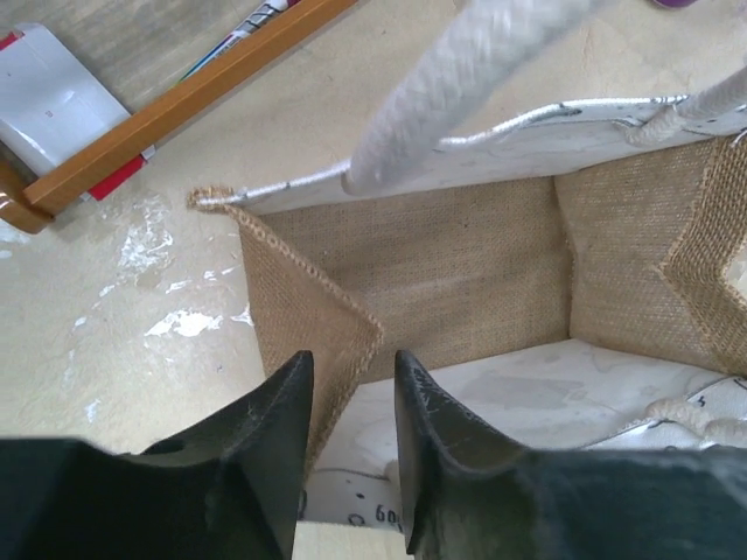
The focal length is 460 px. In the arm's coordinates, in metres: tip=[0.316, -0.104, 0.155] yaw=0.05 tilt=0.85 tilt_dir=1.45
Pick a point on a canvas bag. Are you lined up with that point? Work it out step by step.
Canvas bag: pixel (587, 221)
Spot straight below the gripper: (322, 324)
Gap right in the picture ~ 0.146 m
Gap up in the picture ~ 0.062 m
Picture right, in the arm's axes = (cos(yaw), sin(yaw)) = (cos(0.05), sin(0.05)) = (0.999, 0.050)
Picture up, in the arm's axes = (-sin(yaw), cos(yaw)) = (-0.050, 0.999)
Move = gap right * picture right + gap up * picture up = 0.146 * (0.999, 0.050) + 0.062 * (-0.050, 0.999) = (0.143, 0.069) m
Target = tip + move = (0.316, -0.104) + (0.143, 0.069) = (0.459, -0.035) m
Distance to move = sqrt(0.143**2 + 0.069**2) = 0.159 m
Lined up (within 0.02 m)? 0.159 >= 0.02, so no
